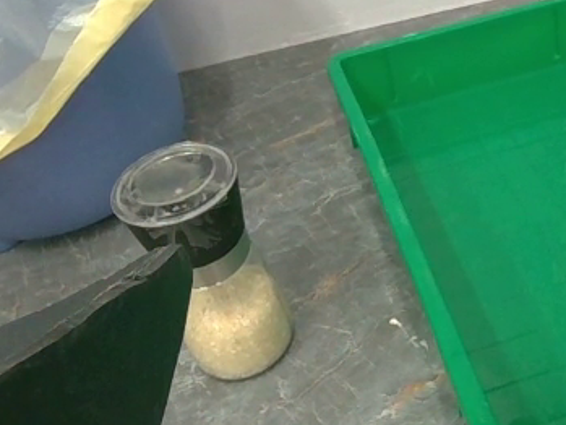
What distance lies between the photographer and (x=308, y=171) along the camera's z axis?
0.554 m

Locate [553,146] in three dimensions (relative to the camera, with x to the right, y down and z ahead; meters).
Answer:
(0.203, -0.049, 0.501)

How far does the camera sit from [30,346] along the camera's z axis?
3.81 inches

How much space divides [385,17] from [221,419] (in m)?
0.462

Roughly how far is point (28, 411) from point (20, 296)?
46.3 centimetres

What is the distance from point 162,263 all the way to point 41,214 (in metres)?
0.408

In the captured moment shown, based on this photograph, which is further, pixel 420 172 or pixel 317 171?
pixel 317 171

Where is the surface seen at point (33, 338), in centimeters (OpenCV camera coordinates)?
(-3.2, 1.7, 10.0)

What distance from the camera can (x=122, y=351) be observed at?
0.120m

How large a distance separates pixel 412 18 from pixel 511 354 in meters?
0.433

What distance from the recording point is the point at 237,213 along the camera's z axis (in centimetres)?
36.3

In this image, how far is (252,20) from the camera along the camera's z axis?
70.3 centimetres

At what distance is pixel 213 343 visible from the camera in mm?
403

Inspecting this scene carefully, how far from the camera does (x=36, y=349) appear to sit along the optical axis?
0.096 m

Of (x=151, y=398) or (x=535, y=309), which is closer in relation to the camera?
(x=151, y=398)

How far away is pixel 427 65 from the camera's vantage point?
1.847 feet

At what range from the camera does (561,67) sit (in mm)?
571

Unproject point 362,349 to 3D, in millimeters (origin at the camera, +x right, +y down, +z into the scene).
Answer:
(48, 81, 417)

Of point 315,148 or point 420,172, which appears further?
point 315,148

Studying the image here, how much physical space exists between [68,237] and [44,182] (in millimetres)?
76

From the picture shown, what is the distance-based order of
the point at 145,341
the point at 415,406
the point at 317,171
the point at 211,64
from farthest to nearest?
the point at 211,64 > the point at 317,171 > the point at 415,406 > the point at 145,341

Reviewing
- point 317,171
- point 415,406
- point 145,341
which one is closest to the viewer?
point 145,341
